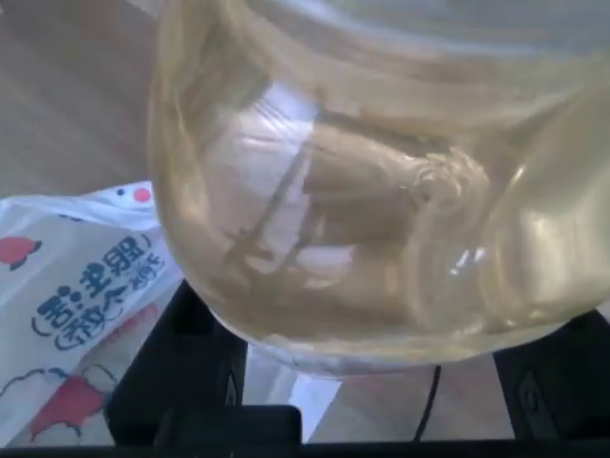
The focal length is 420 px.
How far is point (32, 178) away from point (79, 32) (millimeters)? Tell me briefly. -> The real-world distance between point (32, 178) and point (79, 32) is approximately 250 mm.
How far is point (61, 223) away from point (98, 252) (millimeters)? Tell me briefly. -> The real-world distance between point (61, 223) and point (98, 252) is approximately 37 mm.
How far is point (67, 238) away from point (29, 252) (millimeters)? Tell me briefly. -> The real-world distance between point (67, 238) and point (29, 252) is approximately 28 mm.
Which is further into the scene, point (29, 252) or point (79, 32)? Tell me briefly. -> From the camera's viewpoint, the farther of point (29, 252) and point (79, 32) is point (79, 32).
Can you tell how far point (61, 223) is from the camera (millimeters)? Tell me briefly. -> In this image, the depth of point (61, 223) is roughly 341 mm.
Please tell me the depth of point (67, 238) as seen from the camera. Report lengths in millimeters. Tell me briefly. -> The estimated depth of point (67, 238) from the camera is 344 mm.
